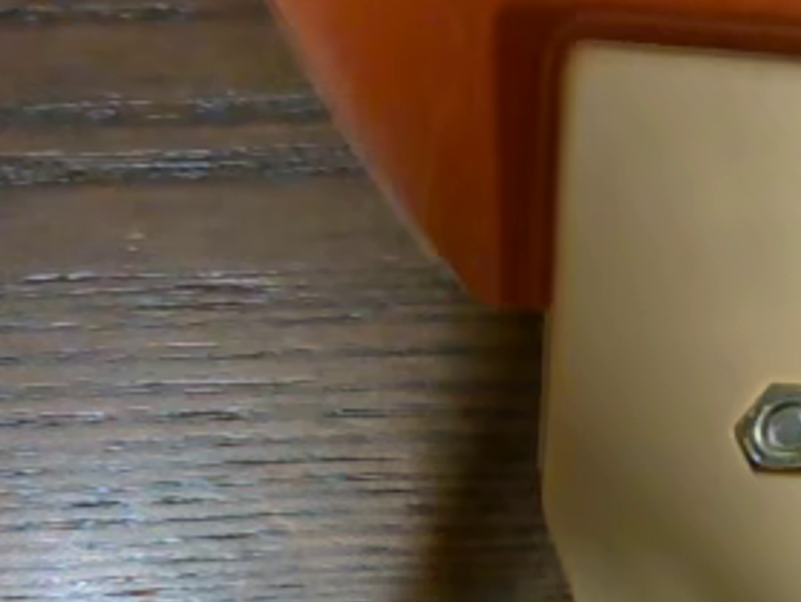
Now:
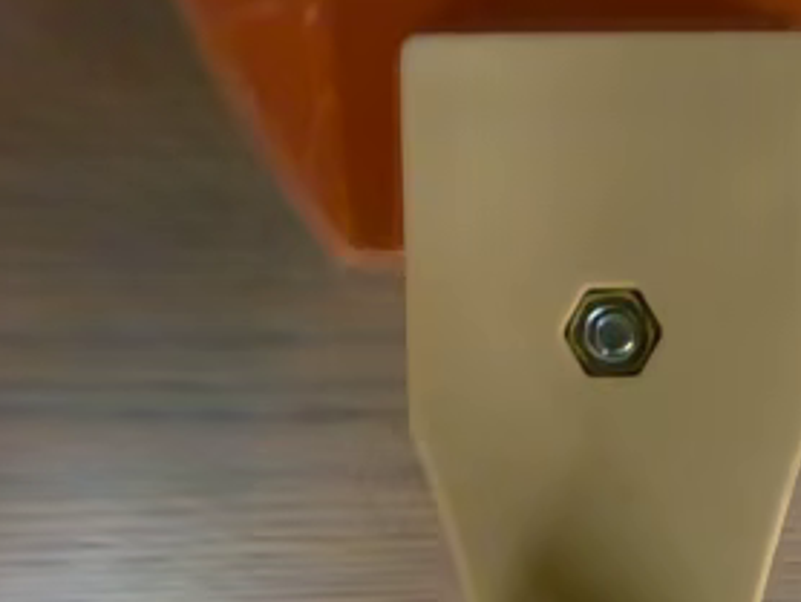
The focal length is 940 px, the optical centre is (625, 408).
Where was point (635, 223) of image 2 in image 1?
moved
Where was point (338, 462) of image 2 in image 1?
[24, 268]
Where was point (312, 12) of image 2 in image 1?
moved
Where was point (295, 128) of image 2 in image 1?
moved
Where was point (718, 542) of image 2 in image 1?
moved
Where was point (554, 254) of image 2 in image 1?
moved
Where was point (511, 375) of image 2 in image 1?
moved
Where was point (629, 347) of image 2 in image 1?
moved
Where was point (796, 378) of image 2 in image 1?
moved
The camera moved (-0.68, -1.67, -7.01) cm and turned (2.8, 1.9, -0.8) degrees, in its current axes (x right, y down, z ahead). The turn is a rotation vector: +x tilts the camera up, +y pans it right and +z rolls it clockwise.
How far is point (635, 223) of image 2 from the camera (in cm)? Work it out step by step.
In image 1: it moved, so can't triangulate
Estimated depth ≈ 7.1 cm
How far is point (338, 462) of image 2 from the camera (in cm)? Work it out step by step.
In image 1: (24, 268)
Lens distortion: small
Without the rotation = (24, 268) rotated by (-2.8, -1.9, 0.8) degrees = (-15, 303)
Disparity in x = -15 − 338 = -353 px
Pixels from centre = -15 − 625 = -640 px
Depth = (focal length × move right − pixels from centre × move ahead) / disparity = (940 × (-0.68) − (-640) × (-7.01)) / (-353) = (-639.2 − 4486.4) / (-353) = -5125.6 / (-353) = 14.5 cm
